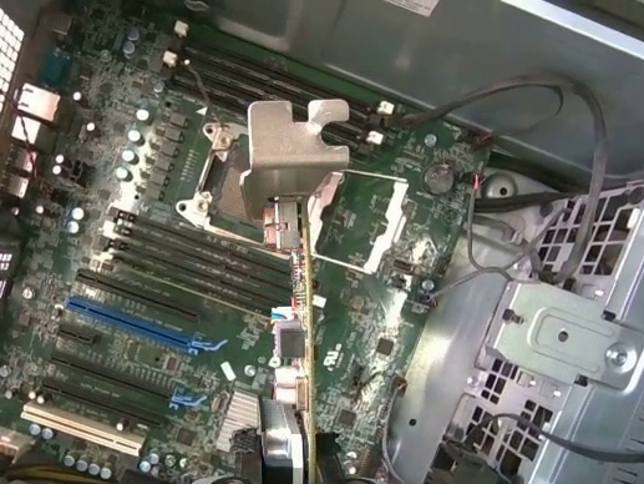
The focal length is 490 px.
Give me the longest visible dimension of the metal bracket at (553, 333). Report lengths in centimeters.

It measures roughly 8.6 centimeters.

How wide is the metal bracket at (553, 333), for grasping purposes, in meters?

Looks like 0.049 meters.

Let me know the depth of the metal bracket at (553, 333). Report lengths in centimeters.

Close to 27.5 centimeters.

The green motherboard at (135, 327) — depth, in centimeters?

Looks like 34.1 centimeters.

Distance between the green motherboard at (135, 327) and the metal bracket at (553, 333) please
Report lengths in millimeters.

My estimate is 261 millimeters.

